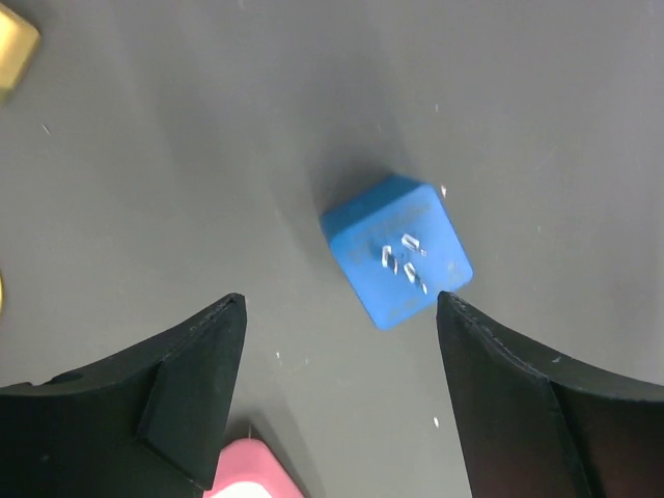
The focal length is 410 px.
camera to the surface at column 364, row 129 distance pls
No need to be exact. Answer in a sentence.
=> The z-distance from the camera to the surface at column 364, row 129 is 9 inches.
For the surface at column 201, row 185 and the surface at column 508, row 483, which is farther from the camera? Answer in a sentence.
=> Of the two, the surface at column 201, row 185 and the surface at column 508, row 483, the farther is the surface at column 201, row 185.
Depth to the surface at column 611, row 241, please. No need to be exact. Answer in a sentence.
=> The surface at column 611, row 241 lies at roughly 12 inches from the camera.
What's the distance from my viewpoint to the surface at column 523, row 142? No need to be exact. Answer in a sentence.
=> The distance from the camera to the surface at column 523, row 142 comes out to 10 inches.
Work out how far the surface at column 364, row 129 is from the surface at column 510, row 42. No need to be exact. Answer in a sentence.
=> The 3D distance between the surface at column 364, row 129 and the surface at column 510, row 42 comes to 4 inches.
